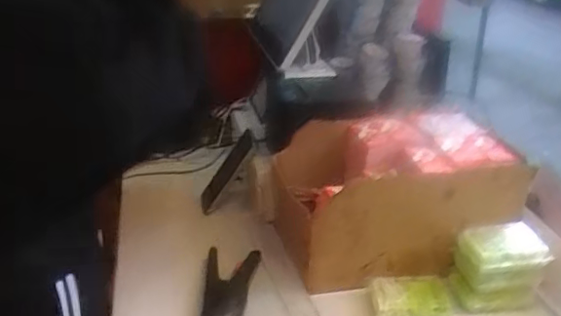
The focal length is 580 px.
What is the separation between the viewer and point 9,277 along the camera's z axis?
2.206ft

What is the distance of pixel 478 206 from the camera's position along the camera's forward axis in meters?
0.802

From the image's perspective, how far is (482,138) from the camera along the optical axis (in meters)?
0.858

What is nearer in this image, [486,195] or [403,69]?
[486,195]

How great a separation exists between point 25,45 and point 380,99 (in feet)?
1.933

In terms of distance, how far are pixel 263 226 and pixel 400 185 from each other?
0.290 metres

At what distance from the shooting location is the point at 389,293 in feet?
2.634

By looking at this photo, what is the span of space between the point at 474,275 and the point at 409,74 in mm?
394

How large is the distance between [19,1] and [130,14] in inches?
5.28

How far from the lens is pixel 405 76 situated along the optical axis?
1022 millimetres

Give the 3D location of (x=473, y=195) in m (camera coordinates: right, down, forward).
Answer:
(0.262, 0.051, 0.789)

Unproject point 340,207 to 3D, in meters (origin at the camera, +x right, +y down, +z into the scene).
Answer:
(0.080, 0.066, 0.776)

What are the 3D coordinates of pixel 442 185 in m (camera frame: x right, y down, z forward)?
(0.215, 0.037, 0.773)

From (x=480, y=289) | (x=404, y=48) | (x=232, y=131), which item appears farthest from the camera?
(x=232, y=131)

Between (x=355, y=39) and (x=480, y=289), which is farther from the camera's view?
(x=355, y=39)

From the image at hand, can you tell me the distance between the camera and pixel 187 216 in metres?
0.981

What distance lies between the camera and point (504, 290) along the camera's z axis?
807 millimetres

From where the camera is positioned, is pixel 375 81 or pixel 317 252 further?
pixel 375 81

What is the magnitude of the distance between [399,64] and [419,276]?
38.0 centimetres

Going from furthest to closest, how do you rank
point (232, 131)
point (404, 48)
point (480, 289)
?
point (232, 131), point (404, 48), point (480, 289)

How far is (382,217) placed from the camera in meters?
0.792

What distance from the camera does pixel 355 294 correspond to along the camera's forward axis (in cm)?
83.4

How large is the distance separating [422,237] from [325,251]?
137mm
